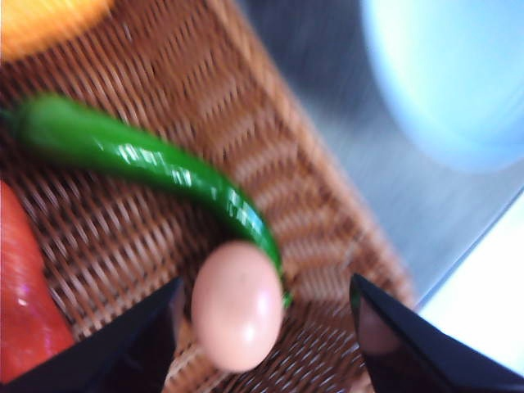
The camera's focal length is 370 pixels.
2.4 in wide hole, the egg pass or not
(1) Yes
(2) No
1
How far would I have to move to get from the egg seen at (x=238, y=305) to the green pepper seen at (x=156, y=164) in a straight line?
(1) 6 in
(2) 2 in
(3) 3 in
3
